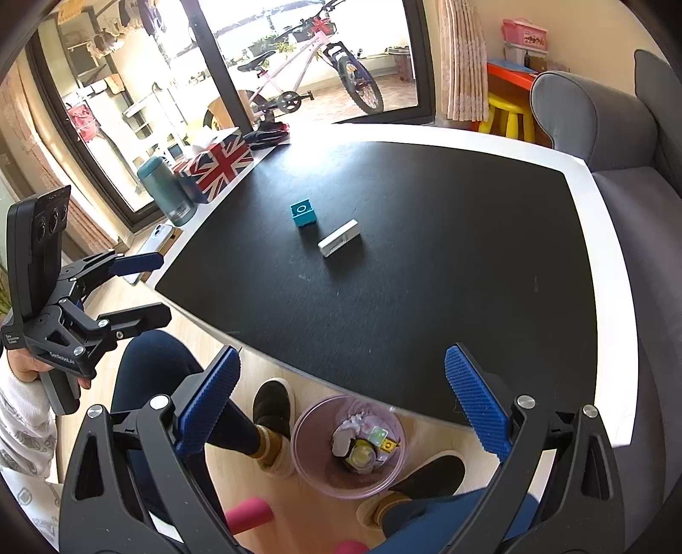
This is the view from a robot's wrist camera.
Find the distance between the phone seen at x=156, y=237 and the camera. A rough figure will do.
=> I'd say 44 cm.
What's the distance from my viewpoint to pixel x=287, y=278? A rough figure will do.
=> 32 cm from the camera.
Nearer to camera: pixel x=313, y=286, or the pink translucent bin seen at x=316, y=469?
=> Pixel x=313, y=286 sits closer.
